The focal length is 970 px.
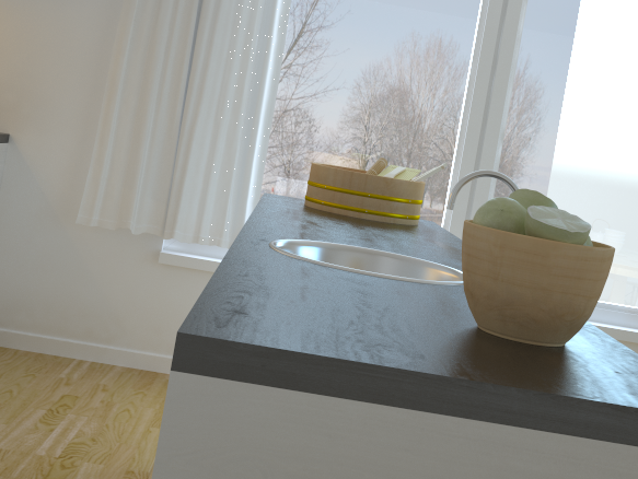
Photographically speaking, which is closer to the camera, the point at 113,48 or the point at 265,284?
the point at 265,284

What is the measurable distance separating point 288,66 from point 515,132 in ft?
3.64

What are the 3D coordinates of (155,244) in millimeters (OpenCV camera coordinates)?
(-738, 19, 4427)

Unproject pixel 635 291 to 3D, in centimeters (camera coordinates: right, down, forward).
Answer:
(149, 24, 459)

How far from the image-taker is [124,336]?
4471mm

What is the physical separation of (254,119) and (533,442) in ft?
11.1

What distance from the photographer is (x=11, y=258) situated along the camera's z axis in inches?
174

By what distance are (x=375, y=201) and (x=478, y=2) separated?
6.09 feet

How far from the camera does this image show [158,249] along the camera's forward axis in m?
4.43

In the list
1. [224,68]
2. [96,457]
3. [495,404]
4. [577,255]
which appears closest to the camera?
[495,404]

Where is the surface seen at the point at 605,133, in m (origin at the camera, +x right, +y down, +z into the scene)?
(1.35, -0.50, 4.51)

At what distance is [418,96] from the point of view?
4470 millimetres

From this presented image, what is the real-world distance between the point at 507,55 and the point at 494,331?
3.34 metres

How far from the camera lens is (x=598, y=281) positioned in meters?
1.26

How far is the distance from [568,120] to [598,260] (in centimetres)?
340

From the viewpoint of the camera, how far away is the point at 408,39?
4444 millimetres

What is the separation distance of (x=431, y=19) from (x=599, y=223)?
1.24 m

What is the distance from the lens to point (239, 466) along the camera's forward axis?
3.33 feet

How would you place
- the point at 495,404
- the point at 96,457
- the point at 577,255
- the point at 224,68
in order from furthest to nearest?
1. the point at 224,68
2. the point at 96,457
3. the point at 577,255
4. the point at 495,404

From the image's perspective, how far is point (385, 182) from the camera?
2963 mm

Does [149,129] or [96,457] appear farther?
[149,129]

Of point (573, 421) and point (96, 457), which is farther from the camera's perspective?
point (96, 457)

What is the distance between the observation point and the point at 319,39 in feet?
14.6
